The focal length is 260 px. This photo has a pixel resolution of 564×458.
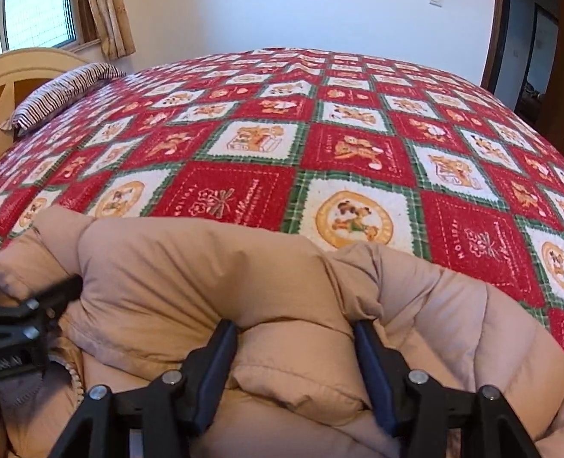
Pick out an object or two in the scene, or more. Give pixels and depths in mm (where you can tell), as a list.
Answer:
- beige jacket (284, 276): 105 mm
- tan jacket (180, 269): 105 mm
- zipper (73, 375)

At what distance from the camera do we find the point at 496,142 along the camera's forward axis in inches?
10.87

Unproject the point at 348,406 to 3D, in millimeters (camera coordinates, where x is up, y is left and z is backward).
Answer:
(-58, -22, -70)

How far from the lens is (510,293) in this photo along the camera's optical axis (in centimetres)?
12.0

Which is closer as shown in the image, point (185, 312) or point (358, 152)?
point (185, 312)

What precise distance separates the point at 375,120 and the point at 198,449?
1.123 ft

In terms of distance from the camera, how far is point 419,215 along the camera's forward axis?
17.4 centimetres

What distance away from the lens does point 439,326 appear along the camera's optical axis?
0.10 metres

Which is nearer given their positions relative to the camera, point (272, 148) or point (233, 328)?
point (233, 328)

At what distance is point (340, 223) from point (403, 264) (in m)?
0.06

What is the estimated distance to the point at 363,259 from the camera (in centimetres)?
12.1

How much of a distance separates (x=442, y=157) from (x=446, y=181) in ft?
0.15

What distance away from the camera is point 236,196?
7.70 inches

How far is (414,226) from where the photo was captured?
0.17 metres

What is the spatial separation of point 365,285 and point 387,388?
5.3 centimetres

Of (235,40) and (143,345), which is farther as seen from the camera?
(235,40)

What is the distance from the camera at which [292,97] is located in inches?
13.78

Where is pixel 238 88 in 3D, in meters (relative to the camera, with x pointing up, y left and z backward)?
(0.245, 0.077, -0.406)
